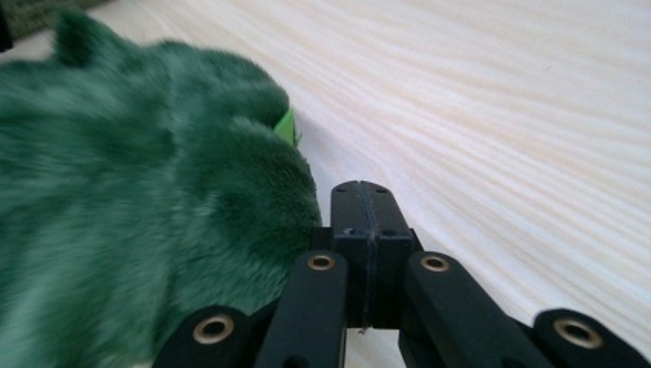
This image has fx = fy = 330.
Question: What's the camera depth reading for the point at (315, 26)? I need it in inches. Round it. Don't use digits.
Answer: ten inches

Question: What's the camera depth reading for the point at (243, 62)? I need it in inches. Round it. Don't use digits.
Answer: five inches

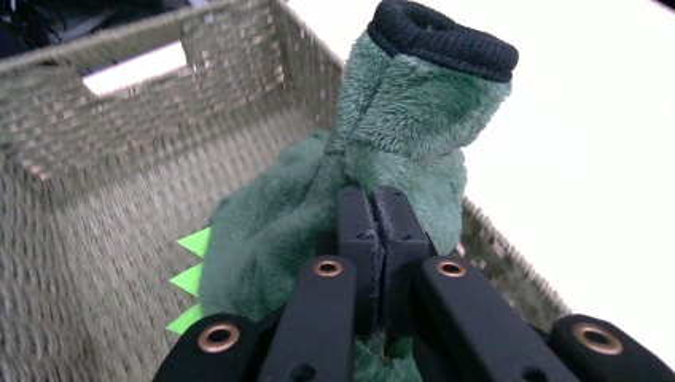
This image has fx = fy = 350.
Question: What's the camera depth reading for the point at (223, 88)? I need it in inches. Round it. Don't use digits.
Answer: fourteen inches

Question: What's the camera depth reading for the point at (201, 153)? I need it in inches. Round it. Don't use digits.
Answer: fourteen inches

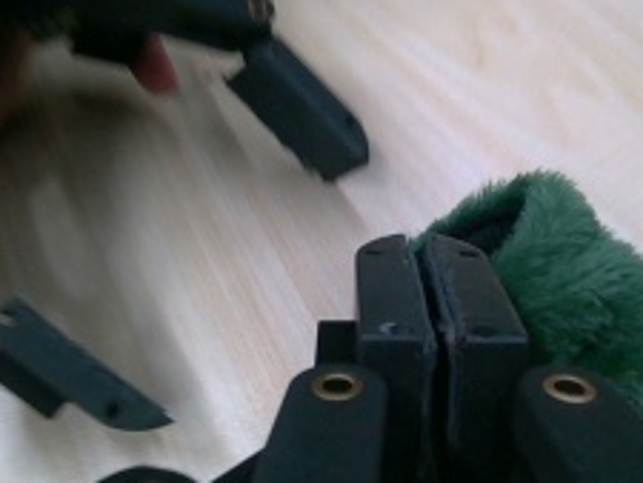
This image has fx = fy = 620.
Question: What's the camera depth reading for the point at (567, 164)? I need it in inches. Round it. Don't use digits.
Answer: seven inches

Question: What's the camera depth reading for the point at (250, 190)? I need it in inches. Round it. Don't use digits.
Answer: seven inches

